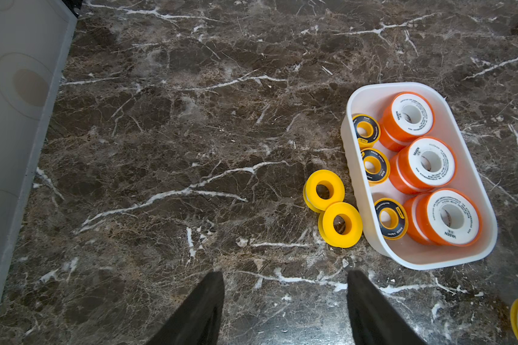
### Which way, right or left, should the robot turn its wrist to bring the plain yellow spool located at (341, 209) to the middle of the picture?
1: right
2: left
1: right

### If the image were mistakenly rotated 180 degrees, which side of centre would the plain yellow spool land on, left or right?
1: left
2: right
1: left

